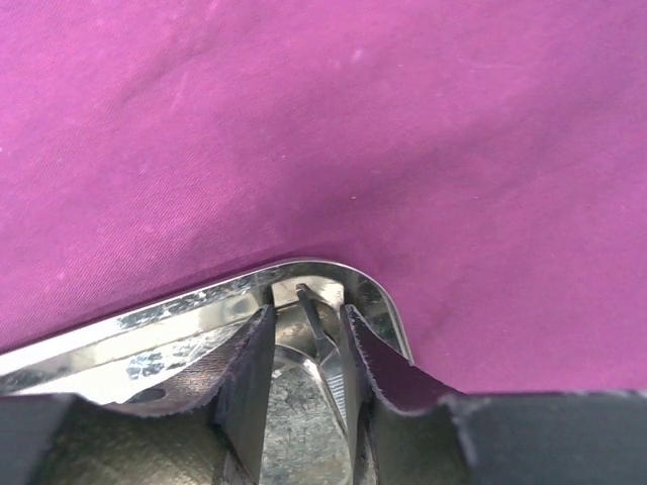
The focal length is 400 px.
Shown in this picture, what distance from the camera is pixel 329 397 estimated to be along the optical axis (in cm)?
16.4

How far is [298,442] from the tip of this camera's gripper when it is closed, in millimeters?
67

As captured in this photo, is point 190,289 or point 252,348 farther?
point 190,289

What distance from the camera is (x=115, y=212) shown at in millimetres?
130

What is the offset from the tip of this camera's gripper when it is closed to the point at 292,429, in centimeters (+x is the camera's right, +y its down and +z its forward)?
(-0.8, 5.5, 2.1)

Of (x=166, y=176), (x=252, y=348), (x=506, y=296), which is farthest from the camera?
(x=506, y=296)

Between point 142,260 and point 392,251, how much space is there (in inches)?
3.48

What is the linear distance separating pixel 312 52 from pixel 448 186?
0.061 meters

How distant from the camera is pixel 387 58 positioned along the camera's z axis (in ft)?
0.386

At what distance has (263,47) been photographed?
11.5 cm

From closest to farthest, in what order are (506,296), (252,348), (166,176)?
(252,348) < (166,176) < (506,296)

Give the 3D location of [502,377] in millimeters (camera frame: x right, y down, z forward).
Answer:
(73, 56, 166)

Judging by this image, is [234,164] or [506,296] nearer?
[234,164]

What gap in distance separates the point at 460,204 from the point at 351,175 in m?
0.040

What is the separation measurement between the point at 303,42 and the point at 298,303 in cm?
8.7

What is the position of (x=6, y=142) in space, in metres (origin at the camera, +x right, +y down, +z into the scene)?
(-0.100, -0.032, 0.120)

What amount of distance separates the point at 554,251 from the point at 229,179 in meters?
0.119

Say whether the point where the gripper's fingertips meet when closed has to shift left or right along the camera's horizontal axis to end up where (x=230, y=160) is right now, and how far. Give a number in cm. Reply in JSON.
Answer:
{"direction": "left", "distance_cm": 2.3}

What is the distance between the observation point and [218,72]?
4.59 inches

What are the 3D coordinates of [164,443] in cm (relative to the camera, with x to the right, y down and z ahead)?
(-2.0, 2.4, 4.7)

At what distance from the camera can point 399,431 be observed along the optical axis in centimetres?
4.7

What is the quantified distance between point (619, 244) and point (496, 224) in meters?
0.050

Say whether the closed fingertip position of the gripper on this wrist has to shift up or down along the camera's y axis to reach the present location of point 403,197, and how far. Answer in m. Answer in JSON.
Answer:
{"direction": "up", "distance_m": 0.041}

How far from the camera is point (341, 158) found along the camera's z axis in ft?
0.421

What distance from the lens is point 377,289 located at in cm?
14.6

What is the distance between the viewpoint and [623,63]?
12.2 centimetres
